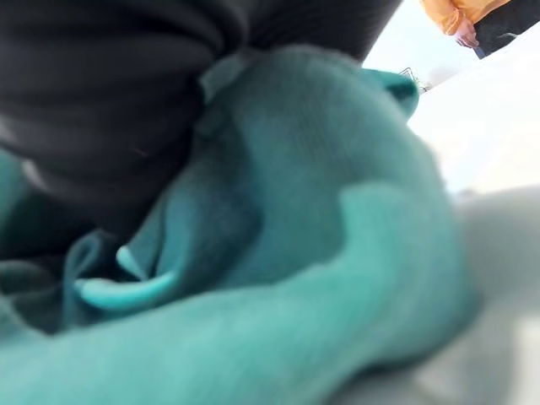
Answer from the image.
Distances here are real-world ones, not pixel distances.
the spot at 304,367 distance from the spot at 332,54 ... 71 mm.
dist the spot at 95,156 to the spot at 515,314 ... 113 mm.
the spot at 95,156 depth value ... 62 mm.
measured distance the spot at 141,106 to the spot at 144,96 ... 3 mm.
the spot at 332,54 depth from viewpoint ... 66 mm.
